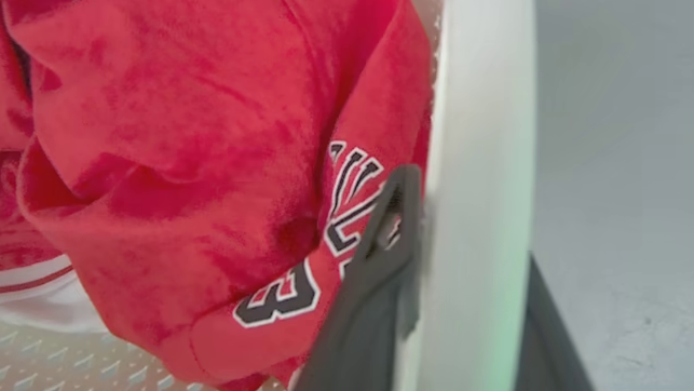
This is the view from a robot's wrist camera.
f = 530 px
(1) Distance from the surface at (288, 12) to the surface at (295, 135)? In centimetres, please.
Solution: roughly 4.3cm
(2) What's the length of the vector from the surface at (231, 167) to the surface at (76, 98)? In centimetres, please.
Solution: ~5.4cm
(3) Work out how far the surface at (48, 45) is from the camera's viewpoint. In centimetres, please.
Solution: Its depth is about 18.5cm.
(4) What is the distance between the camera and the surface at (173, 348)? In centimetres, please.
Solution: 20.5cm from the camera.
(5) Quick one: depth of the surface at (76, 98)? In centimetres, please.
Solution: 18.5cm or so.
(6) Quick one: depth of the surface at (288, 12)? In centimetres, please.
Solution: Approximately 18.6cm.
(7) Tell me how far into the scene the surface at (295, 135) sits, measured from the camera. In centimetres, please.
Solution: Roughly 18.7cm from the viewpoint.
(8) At what distance from the camera does the surface at (99, 206) appear? In centimetres, please.
Solution: Somewhere near 18.8cm.
